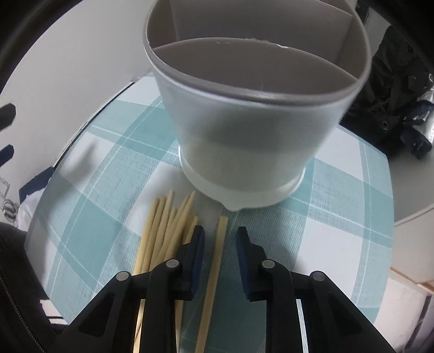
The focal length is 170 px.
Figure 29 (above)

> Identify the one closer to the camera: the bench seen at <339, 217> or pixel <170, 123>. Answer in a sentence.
The bench seen at <339, 217> is the nearer one.
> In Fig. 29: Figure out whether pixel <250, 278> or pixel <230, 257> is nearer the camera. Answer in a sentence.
It's pixel <250, 278>.
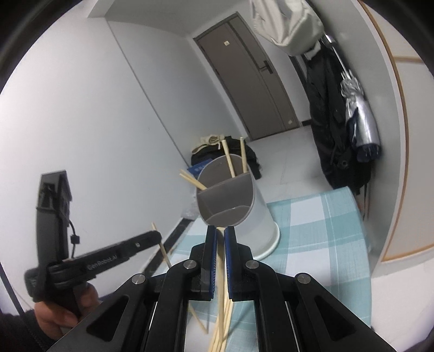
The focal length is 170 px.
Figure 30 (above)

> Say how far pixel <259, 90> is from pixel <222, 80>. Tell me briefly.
0.605 m or so.
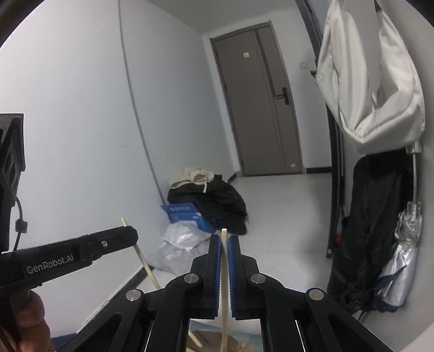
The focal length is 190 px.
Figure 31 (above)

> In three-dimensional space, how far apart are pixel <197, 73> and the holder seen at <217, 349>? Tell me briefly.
approx 2.280 m
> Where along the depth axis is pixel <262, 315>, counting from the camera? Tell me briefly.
Approximately 0.060 m.
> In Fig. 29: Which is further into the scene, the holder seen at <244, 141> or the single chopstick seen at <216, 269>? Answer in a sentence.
The single chopstick sits farther back.
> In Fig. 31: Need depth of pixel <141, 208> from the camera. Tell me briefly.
Depth: 1.188 m.
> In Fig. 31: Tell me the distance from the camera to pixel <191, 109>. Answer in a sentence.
The depth is 1.801 m.
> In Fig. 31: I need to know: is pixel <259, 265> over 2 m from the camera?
no
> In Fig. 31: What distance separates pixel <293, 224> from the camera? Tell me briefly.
Around 1.310 m.
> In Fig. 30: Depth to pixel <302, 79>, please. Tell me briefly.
Close to 0.691 m.
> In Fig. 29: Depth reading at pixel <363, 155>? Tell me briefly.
Around 0.164 m.
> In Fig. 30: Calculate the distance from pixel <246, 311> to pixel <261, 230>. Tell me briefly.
Straight line: 0.137 m.
